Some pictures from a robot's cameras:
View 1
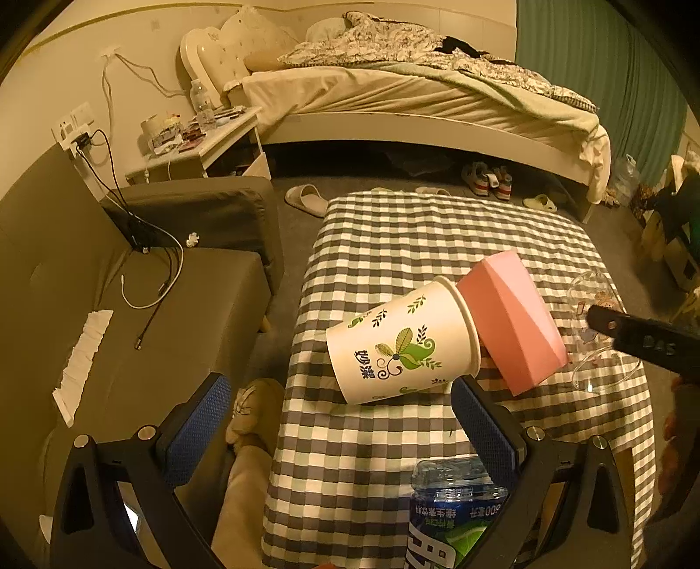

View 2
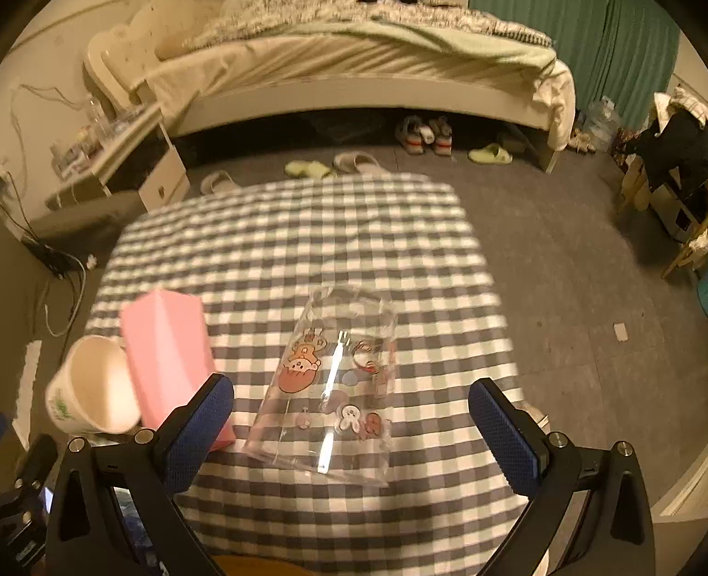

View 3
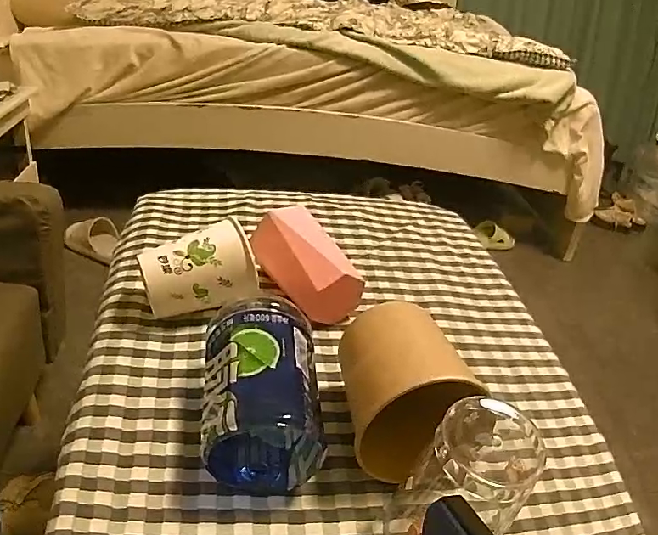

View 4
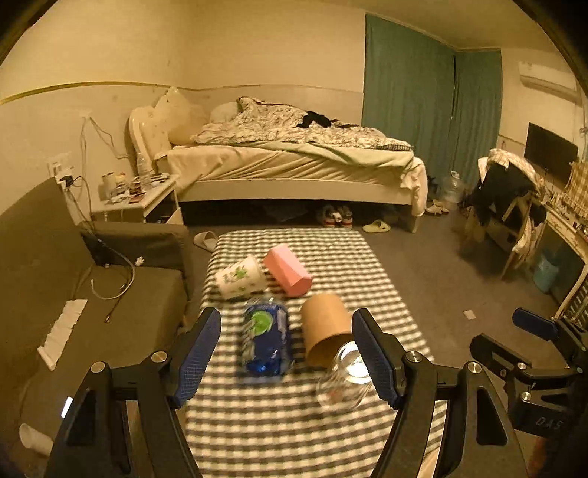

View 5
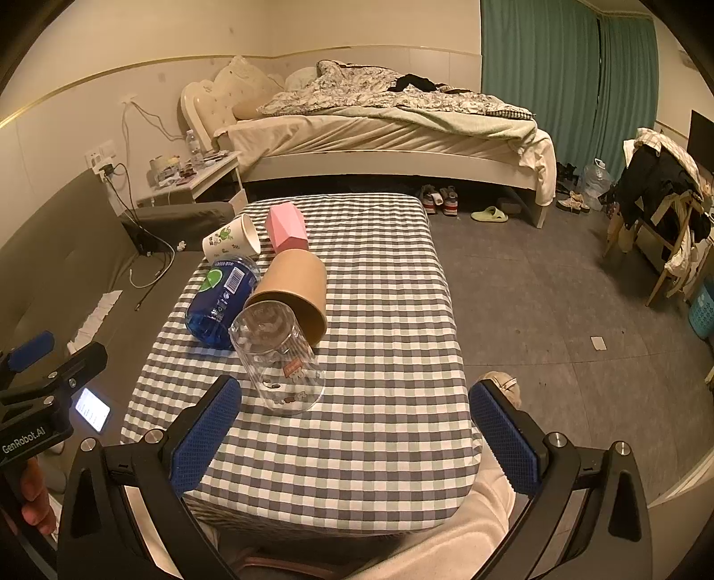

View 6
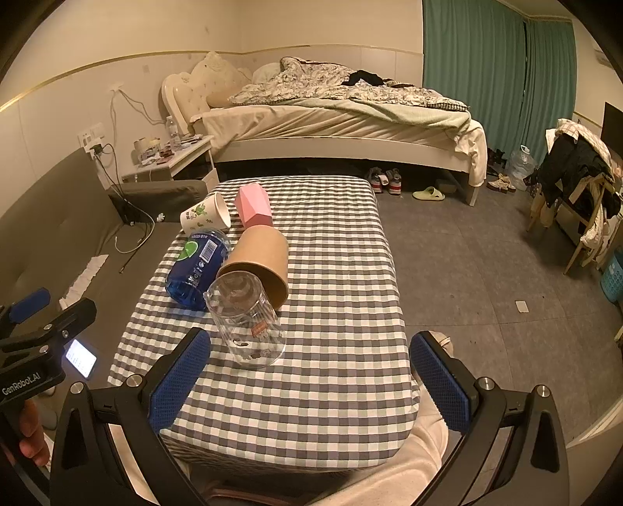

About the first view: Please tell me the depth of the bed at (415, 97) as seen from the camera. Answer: Roughly 32.6 in.
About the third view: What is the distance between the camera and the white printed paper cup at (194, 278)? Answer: 14.4 in.
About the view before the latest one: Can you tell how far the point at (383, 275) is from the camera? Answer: Somewhere near 14.6 in.
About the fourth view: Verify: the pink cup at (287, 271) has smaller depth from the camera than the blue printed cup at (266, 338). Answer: no
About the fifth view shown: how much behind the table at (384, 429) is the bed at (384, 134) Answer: The bed at (384, 134) is farther by 37.7 in.
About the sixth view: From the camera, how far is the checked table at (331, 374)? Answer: Around 9.3 in.
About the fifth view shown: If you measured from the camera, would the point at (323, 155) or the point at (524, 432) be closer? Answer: the point at (524, 432)
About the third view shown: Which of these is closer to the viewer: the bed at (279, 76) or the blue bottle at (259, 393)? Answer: The blue bottle is nearer the lens.
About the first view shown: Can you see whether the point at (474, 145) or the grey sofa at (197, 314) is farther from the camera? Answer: It would be the point at (474, 145).
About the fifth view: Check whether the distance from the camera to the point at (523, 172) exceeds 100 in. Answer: no
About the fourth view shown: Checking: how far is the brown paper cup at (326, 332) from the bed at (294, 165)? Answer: About 49.6 in apart.
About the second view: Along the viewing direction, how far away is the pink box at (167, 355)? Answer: 5.0 in, roughly.
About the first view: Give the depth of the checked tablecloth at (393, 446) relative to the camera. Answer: Depth: 6.1 in.
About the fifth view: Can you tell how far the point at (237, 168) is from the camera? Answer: Roughly 50.0 in.
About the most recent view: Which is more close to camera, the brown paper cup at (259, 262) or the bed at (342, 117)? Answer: The brown paper cup is closer.
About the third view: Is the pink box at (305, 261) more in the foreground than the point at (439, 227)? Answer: yes
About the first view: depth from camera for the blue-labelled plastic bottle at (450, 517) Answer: 3.3 in from the camera.
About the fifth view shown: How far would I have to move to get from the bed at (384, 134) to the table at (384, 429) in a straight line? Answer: My estimate is 52.9 in.
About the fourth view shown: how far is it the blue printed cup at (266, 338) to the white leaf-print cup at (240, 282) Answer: Close to 5.1 in.
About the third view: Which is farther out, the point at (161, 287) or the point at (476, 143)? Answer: Farther: the point at (476, 143)
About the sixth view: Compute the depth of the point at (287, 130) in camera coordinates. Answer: Close to 49.8 in.
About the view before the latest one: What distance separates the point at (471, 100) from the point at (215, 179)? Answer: 57.2 in
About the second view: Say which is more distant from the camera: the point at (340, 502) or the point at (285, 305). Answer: The point at (285, 305) lies farther out.
